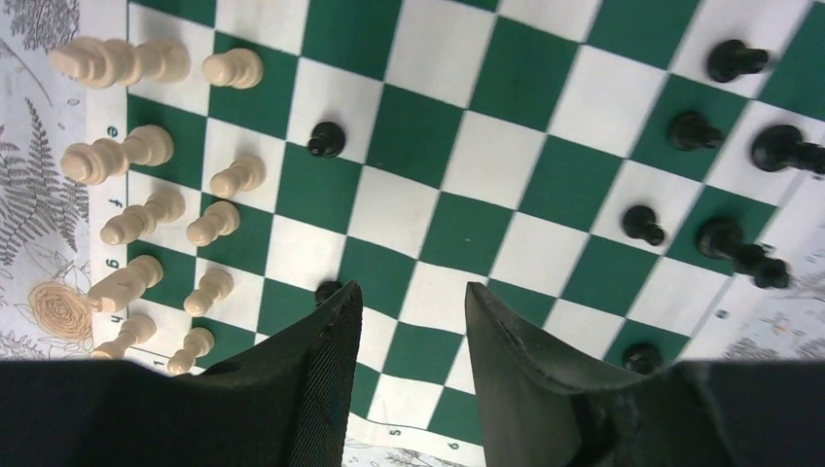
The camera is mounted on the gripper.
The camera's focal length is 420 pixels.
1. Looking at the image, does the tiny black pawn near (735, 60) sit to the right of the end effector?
Yes.
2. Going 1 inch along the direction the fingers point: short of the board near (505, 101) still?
Yes.
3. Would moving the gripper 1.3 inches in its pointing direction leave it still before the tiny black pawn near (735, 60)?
Yes.
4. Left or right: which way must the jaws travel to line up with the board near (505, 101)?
Right.
